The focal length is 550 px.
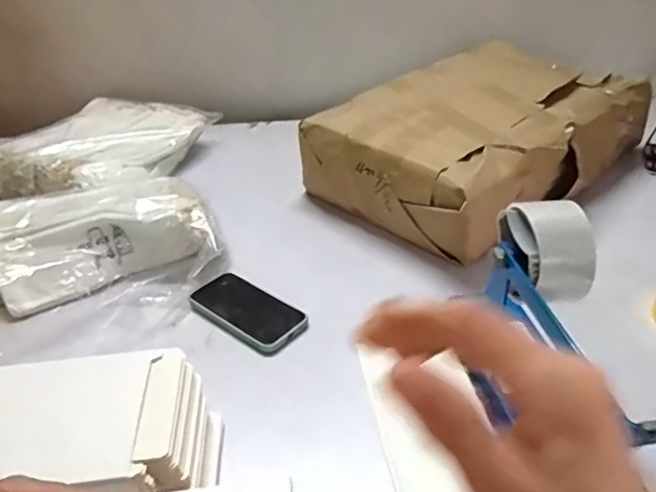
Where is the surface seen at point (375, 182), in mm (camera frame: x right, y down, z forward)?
(70, -94, 810)

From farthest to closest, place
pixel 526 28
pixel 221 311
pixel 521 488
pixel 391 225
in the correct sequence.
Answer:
pixel 526 28
pixel 391 225
pixel 221 311
pixel 521 488

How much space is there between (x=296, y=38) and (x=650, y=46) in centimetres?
91.2

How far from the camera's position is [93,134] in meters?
1.034

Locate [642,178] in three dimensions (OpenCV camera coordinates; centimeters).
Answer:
(56.7, -12.1, 98.7)

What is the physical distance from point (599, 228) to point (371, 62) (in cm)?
83.3

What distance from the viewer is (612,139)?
94.1 cm

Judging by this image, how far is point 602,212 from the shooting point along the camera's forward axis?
34.94 inches

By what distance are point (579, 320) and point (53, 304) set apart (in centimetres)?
67.2

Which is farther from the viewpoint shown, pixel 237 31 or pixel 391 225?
pixel 237 31

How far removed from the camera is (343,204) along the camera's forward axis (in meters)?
0.874

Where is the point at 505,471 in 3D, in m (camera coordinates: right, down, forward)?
(0.055, 0.070, 0.170)

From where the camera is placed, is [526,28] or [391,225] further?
[526,28]

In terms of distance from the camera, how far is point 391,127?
2.790ft

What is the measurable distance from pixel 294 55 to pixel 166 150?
0.485 metres

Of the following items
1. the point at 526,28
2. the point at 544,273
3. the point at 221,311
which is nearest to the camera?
the point at 544,273

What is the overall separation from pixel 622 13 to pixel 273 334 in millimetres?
1339

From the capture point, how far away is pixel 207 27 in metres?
1.224

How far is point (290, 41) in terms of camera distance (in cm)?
131.9

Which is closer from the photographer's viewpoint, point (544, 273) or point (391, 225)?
point (544, 273)

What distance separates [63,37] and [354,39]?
0.762 m

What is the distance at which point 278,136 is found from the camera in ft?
4.120

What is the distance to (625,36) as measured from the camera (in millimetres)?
1440
